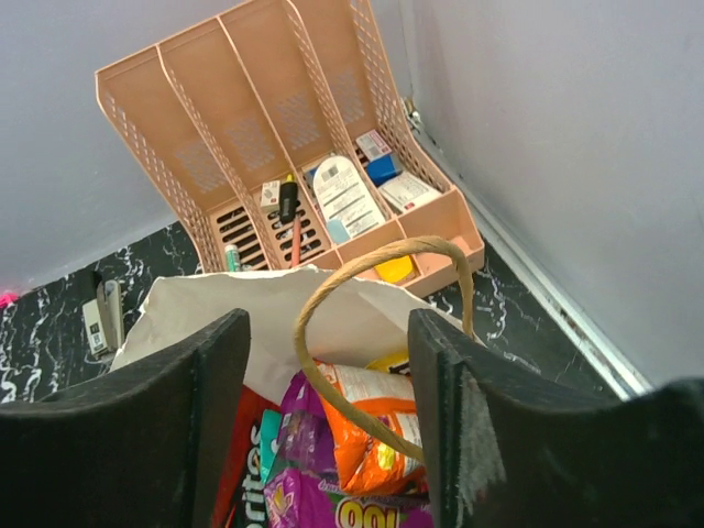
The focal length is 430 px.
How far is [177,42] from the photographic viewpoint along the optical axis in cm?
50.9

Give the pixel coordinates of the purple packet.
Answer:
[320, 484]

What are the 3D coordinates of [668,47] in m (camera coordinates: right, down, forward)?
(0.196, -0.137, 0.267)

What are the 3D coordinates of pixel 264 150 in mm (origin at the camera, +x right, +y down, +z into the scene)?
(-137, -183, 671)

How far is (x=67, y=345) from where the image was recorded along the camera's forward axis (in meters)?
0.644

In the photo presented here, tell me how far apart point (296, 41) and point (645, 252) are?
0.474 metres

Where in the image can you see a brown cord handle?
[300,332]

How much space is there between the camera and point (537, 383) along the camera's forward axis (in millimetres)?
80

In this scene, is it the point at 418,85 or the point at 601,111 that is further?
the point at 418,85

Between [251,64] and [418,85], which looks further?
[418,85]

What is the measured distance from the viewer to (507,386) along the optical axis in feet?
0.256

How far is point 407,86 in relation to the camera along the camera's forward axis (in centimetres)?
74.5

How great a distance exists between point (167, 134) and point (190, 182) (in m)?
0.086

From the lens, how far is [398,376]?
0.369 metres

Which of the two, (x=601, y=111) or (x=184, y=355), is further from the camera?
(x=601, y=111)

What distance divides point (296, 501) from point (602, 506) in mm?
291

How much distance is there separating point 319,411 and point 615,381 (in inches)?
12.26

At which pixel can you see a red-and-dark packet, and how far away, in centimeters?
(248,474), 34.9 centimeters

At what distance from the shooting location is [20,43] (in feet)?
1.713

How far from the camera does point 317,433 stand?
34.2 cm

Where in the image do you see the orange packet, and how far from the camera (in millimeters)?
(378, 466), 282 millimeters
